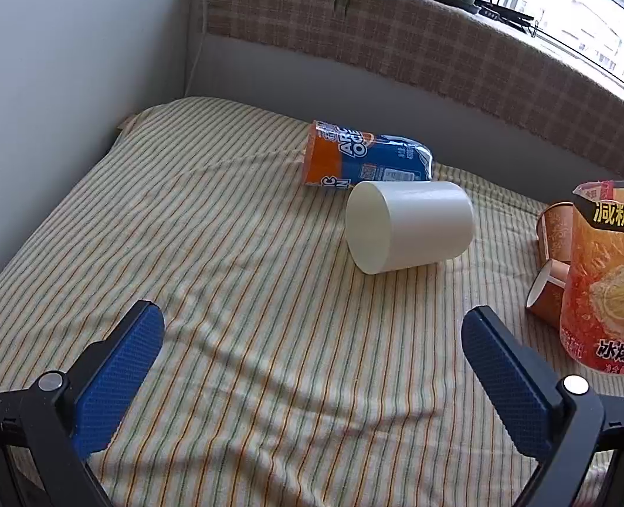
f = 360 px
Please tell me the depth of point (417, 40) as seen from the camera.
0.427 metres

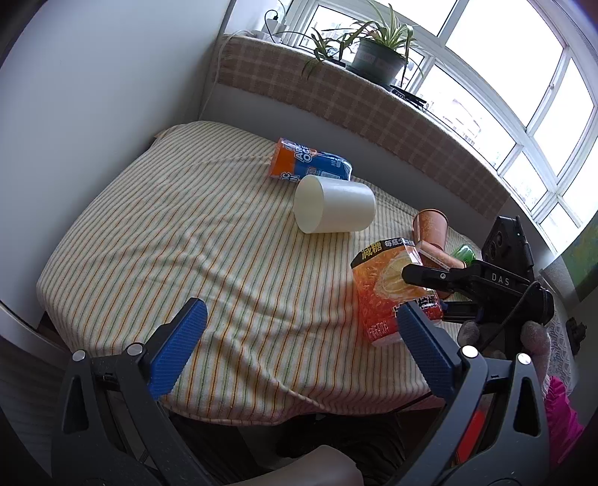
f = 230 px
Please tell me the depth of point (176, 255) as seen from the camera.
0.206 metres

